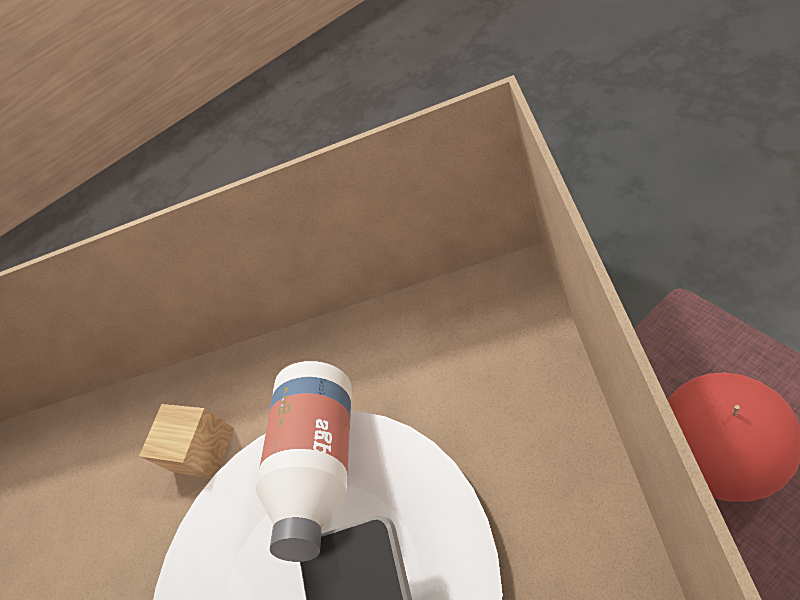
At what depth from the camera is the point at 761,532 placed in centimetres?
34.3

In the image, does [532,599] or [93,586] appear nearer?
[532,599]

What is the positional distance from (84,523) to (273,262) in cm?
27.7

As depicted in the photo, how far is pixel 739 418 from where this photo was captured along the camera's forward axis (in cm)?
31.6

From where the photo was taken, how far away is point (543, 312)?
1.521ft

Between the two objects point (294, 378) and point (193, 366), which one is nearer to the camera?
point (294, 378)

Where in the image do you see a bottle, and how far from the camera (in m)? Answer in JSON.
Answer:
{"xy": [305, 456], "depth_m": 0.366}

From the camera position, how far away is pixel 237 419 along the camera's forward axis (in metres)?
0.503

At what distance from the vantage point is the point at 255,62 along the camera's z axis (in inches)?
31.80

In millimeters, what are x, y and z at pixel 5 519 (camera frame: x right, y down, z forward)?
(-354, 197, 526)

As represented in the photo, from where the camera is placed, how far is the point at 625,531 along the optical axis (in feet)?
1.192

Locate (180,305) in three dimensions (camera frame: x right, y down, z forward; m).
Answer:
(-0.185, 0.005, 0.494)

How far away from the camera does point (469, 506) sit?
388 millimetres

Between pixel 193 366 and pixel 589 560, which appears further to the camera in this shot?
pixel 193 366

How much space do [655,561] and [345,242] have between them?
303 millimetres

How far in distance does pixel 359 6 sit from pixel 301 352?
1.794 ft

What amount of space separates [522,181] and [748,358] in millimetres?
198

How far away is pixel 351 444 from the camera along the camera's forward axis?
0.443m
